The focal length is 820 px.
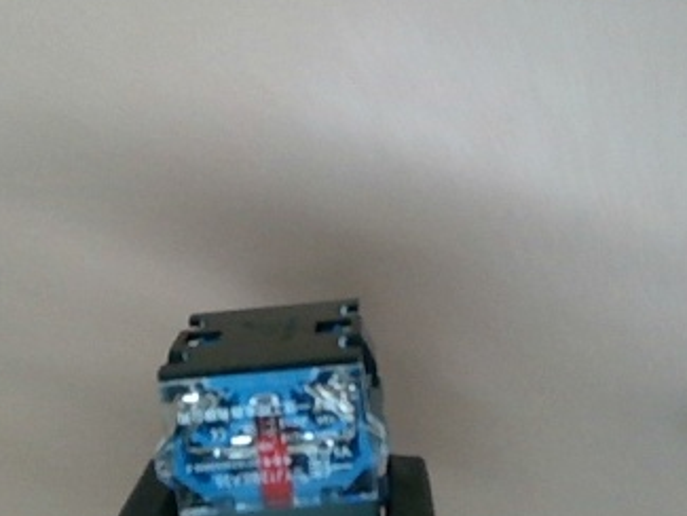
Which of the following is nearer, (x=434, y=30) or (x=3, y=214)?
(x=434, y=30)

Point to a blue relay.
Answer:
(271,449)

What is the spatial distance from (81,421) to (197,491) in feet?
0.53

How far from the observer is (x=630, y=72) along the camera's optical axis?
255mm

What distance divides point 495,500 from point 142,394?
12.4 centimetres

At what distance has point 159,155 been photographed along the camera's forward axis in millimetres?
272

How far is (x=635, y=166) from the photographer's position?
25.9cm

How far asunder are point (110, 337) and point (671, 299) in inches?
7.32

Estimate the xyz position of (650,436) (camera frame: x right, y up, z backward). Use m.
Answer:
(0.100, -0.058, -0.269)

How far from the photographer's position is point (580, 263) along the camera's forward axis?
0.26 meters

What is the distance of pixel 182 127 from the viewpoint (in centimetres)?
27.0

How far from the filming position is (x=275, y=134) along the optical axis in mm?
267

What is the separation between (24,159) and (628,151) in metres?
0.20

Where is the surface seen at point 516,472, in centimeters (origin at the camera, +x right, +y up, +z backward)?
(5.7, -7.1, -27.5)

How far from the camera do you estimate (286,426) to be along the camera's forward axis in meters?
0.14

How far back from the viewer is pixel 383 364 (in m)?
0.27

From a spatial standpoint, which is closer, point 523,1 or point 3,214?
point 523,1

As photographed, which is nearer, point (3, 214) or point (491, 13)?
point (491, 13)
